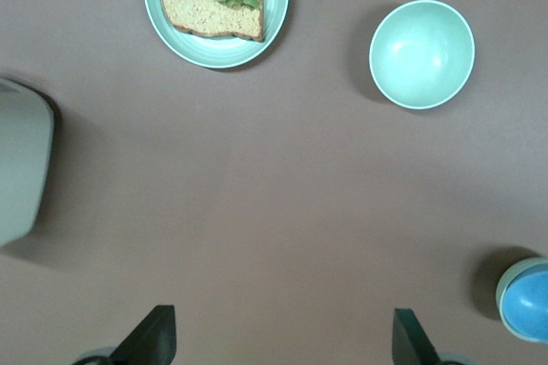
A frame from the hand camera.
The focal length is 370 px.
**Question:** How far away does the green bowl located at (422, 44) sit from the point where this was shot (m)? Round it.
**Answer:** That's 0.51 m.

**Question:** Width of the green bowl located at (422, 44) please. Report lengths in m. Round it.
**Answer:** 0.14 m or so.

